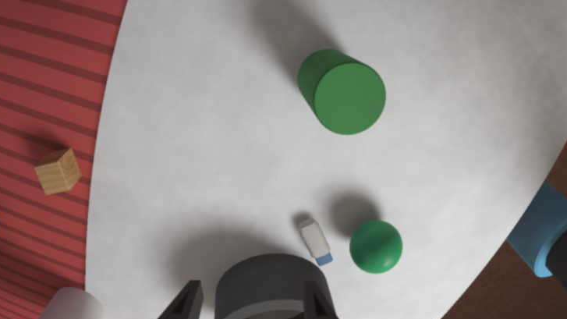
If I want the fingers aimed exactly at the cylinder, how do I shift them without going forward? Measure in centimetres. Answer in JSON. Use signs: + is left and down.
Answer: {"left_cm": -3.9, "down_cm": -6.2}
how far do I still have to push forward to be even with the ball at [376, 246]
Measure in centimetres. Answer in JSON.
Answer: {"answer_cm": 8.9}
Which is nearer the gripper, the block or the plug? Answer in JSON.
Answer: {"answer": "plug"}
